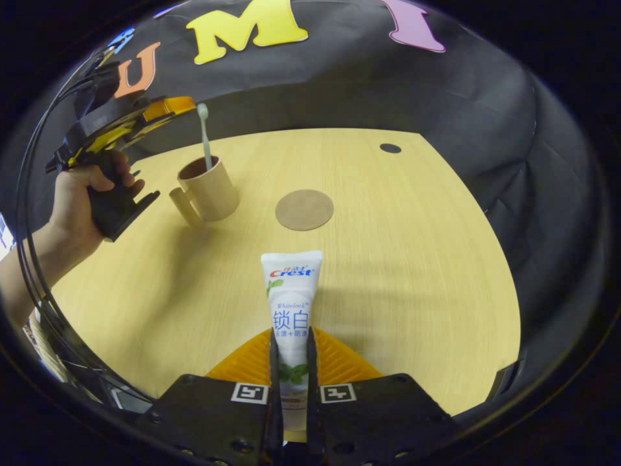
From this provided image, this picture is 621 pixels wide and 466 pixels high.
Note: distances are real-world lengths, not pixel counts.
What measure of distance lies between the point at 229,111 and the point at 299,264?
620mm

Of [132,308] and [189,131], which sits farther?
[189,131]

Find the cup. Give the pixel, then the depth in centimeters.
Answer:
[206, 189], 28.6 centimeters

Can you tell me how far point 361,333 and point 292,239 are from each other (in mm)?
178

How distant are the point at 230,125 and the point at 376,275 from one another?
0.636 meters

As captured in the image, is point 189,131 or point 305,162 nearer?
point 305,162

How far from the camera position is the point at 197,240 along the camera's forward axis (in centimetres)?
32.0

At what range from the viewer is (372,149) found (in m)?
0.475

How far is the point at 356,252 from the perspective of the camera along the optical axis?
28.4 cm

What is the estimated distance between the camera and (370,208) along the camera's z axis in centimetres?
33.9

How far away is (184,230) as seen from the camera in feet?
1.107

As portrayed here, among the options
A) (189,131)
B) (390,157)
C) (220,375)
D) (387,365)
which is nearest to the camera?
(220,375)

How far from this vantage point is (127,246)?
1.072ft

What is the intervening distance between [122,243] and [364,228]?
1.717 ft

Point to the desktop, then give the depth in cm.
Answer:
(412, 259), 26.8 cm

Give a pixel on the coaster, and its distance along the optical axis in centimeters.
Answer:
(304,210), 34.6 centimeters

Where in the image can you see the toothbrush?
(202, 136)

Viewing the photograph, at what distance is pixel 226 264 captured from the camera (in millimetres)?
285

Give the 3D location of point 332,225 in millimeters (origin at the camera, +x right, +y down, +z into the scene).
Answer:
(35, -13, 320)

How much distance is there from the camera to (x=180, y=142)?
590 millimetres

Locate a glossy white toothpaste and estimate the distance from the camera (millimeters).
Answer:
[290,305], 134 millimeters

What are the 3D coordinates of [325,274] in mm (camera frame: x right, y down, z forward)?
(19, 60, 264)
